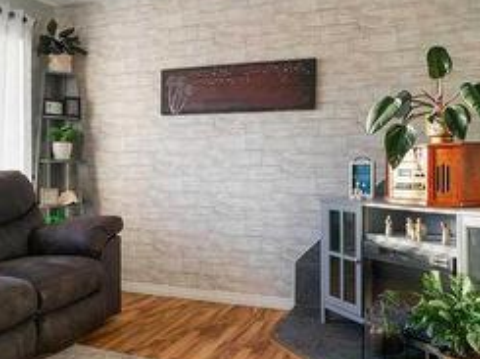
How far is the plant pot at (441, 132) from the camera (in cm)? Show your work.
Edge pixels: (425, 132), (451, 132)
True span ≈ 12.8 cm
Span in the image = 451 - 425 = 26 px
Focal length ≈ 450 px
Distance from the camera = focal length · true span / span in the image = 450 · 12.8 / 26 = 221.5 cm
